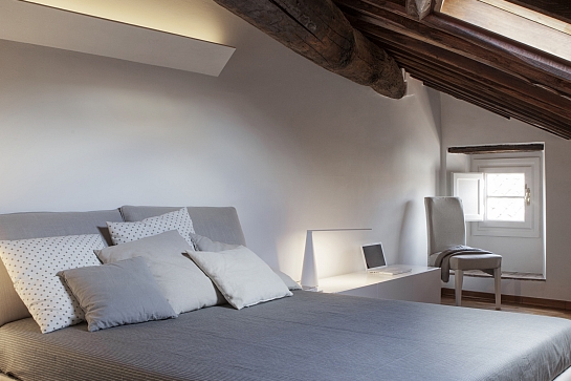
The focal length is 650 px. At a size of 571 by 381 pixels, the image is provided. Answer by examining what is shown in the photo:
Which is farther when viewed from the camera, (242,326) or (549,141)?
(549,141)

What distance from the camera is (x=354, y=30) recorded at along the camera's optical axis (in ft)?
12.9

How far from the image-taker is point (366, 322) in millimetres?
2968

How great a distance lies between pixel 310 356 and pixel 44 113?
6.71ft

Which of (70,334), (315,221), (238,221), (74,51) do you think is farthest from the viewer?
(315,221)

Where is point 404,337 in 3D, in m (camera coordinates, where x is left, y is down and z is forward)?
(-0.50, 0.61, 2.65)

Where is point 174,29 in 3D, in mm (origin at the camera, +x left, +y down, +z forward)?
(698, -1006, 4174)

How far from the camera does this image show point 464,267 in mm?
6122

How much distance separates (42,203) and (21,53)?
2.54 feet

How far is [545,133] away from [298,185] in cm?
290

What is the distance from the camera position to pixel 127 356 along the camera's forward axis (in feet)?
7.91

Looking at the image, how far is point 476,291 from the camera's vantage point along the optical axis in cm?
700

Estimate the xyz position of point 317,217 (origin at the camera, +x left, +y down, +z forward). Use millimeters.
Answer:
(-271, 229, 5397)

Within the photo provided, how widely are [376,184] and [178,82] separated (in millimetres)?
2598

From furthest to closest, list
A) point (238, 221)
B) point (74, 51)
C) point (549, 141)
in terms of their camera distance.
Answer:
point (549, 141)
point (238, 221)
point (74, 51)

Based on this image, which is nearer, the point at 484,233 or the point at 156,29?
the point at 156,29

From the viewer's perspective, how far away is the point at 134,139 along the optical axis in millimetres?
3932

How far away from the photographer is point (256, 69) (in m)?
4.83

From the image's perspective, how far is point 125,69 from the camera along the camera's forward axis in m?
3.90

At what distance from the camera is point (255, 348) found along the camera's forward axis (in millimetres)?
2483

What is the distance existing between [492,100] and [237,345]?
3.45 m

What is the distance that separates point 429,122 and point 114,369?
17.7 feet
